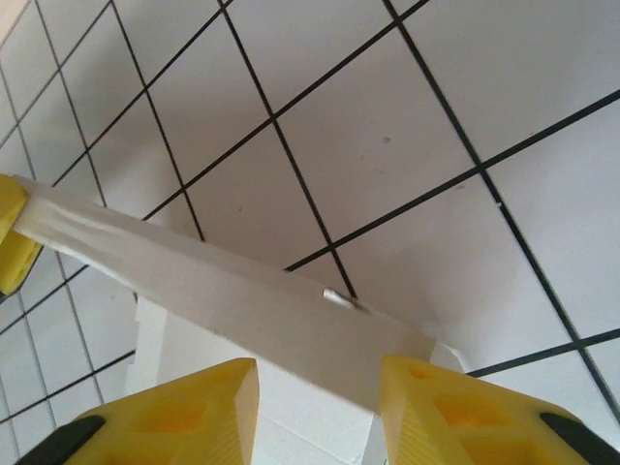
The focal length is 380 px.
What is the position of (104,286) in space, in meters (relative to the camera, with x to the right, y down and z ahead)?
(-0.201, 0.048, 0.371)

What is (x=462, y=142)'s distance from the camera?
0.686ft

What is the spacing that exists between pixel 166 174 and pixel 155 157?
21 millimetres

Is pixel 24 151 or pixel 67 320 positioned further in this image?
pixel 24 151

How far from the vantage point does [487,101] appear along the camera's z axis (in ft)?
0.663

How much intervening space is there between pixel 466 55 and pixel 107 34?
0.327 meters

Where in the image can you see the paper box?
[223, 291]

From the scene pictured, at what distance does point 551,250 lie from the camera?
19.0cm

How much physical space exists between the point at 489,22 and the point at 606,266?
5.39 inches

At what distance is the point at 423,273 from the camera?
221mm

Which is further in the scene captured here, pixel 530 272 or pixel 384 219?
pixel 384 219

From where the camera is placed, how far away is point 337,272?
0.248 meters

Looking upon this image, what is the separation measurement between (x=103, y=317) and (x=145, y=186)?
0.141 metres

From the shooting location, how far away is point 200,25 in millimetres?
299

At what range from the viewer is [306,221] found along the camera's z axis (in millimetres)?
258

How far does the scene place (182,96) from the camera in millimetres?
311

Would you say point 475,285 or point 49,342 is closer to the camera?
point 475,285

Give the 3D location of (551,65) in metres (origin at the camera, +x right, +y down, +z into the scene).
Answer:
(0.120, -0.085, 0.188)
